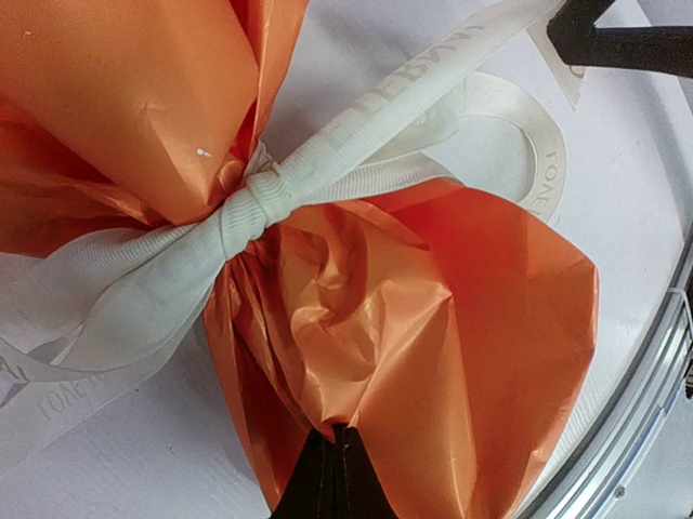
Question: How much farther forward along the tool axis is the paper seen at x=466, y=314 than the fingertips? Measure in centimeters. Round it. Number only.
Answer: 3

Question: Operator question: is the ribbon seen at x=162, y=270 to the gripper's left in this view? Return a boolean.
Answer: True

Question: Looking at this wrist-camera photo, should the end effector go up or down to be pointed right at the ribbon seen at x=162, y=270?
Answer: up

Question: Looking through the wrist camera, do I go up or down to face the paper seen at x=466, y=314 head-on?
Answer: up

Question: In which direction and by how much should the end effector translate sideways to align with the paper seen at x=466, y=314? Measure in centimeters. Round it.
Answer: right by 4

